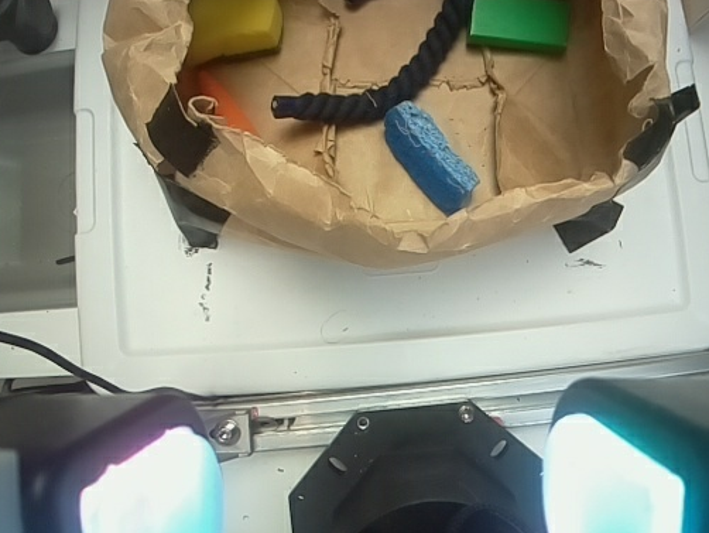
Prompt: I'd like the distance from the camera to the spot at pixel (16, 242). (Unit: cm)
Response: 30.7

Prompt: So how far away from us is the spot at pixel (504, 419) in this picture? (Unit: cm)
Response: 27.8

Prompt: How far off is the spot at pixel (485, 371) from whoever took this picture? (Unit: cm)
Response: 28.2

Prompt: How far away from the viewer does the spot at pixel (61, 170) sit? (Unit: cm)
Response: 30.7

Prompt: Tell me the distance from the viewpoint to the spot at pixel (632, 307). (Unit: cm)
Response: 28.2

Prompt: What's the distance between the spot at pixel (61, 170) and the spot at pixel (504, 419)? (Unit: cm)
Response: 33.0

